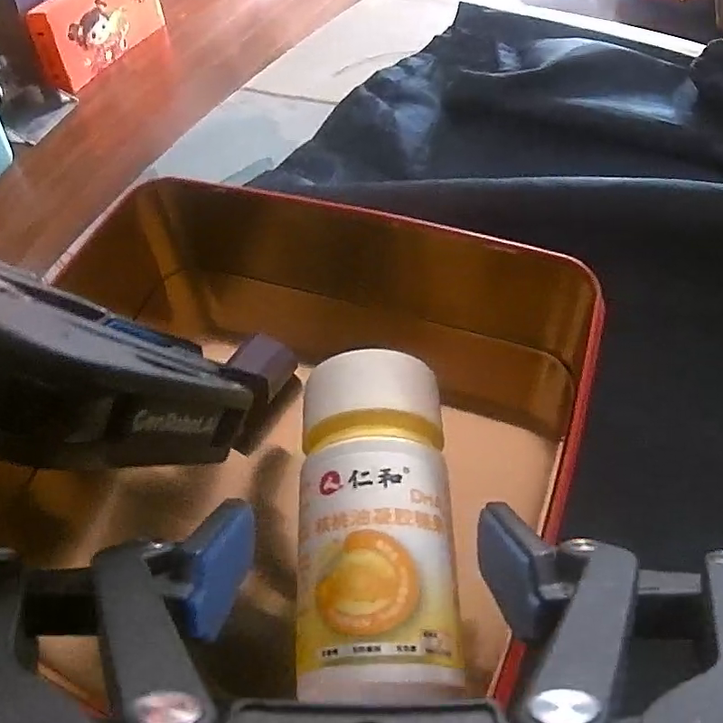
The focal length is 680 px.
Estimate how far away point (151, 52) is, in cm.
208.1
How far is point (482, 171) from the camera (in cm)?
34.4
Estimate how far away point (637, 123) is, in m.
0.346
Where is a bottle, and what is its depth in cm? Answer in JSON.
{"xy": [380, 633], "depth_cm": 15.8}
